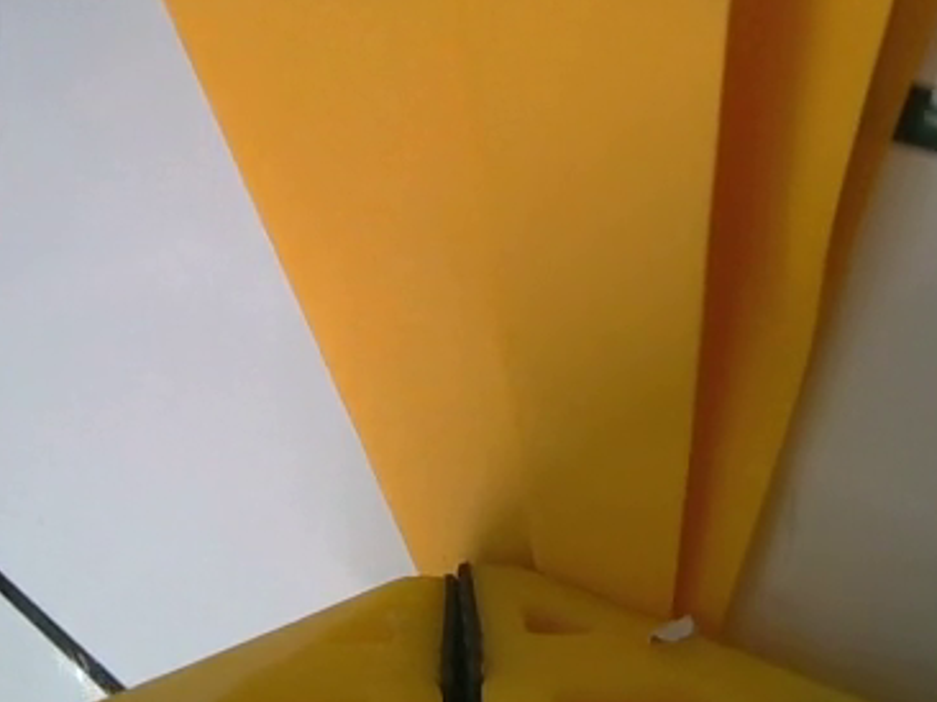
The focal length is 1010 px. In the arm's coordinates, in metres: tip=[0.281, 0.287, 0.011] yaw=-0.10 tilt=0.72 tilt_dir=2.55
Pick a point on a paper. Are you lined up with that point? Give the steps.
Paper: pixel (495, 90)
Going straight down, the gripper lands at: (482, 615)
Offset right in the image ≈ 0.006 m
Offset up in the image ≈ 0.048 m
Image right, in the arm's axes = (cos(yaw), sin(yaw)) = (cos(-0.10), sin(-0.10)) = (0.995, -0.100)
Image up, in the arm's axes = (-sin(yaw), cos(yaw)) = (0.100, 0.995)
Move = offset right * image right + offset up * image up = 0.006 * (0.995, -0.100) + 0.048 * (0.100, 0.995) = (0.011, 0.047) m
New position = tip + move = (0.281, 0.287) + (0.011, 0.047) = (0.292, 0.334) m
Length of the move = sqrt(0.011^2 + 0.047^2) = 0.048 m
Lined up (within 0.02 m)? 0.048 >= 0.02, so no
